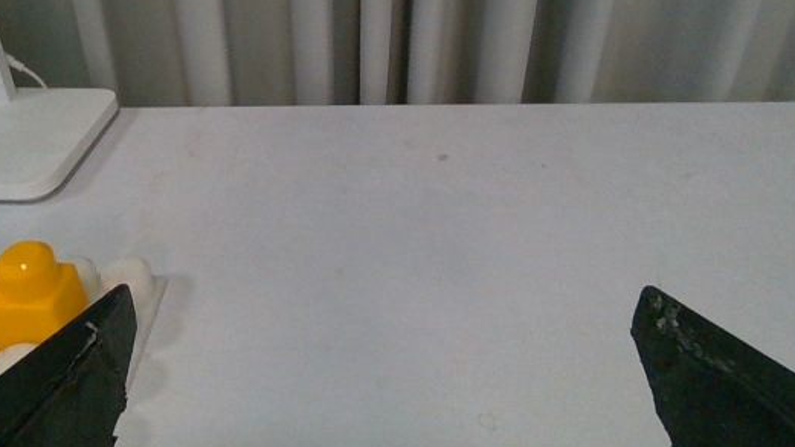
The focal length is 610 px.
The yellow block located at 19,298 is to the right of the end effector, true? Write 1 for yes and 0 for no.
0
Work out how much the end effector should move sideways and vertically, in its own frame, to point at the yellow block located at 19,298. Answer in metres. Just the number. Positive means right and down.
-0.139, 0.110
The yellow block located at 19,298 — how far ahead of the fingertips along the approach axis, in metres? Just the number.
0.119
